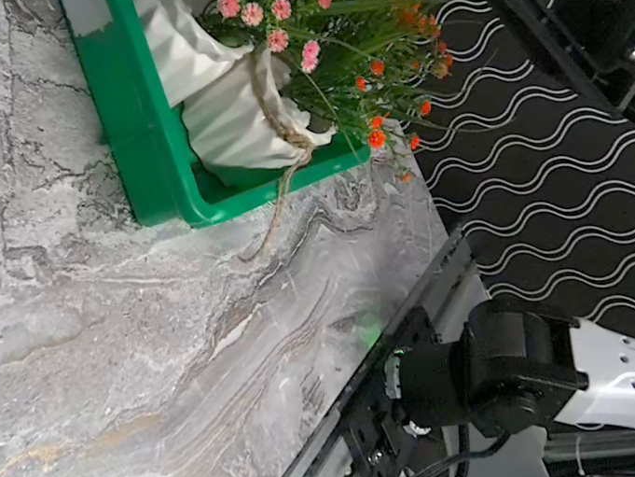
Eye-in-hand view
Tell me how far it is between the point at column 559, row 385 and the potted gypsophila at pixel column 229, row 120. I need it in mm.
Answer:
about 286 mm
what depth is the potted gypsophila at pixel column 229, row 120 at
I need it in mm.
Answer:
about 386 mm
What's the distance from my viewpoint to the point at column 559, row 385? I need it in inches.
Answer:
about 18.4 in
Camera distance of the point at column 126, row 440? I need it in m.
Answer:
about 0.343 m
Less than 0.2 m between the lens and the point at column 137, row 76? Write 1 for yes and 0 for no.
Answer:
0
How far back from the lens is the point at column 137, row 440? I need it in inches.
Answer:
about 13.7 in
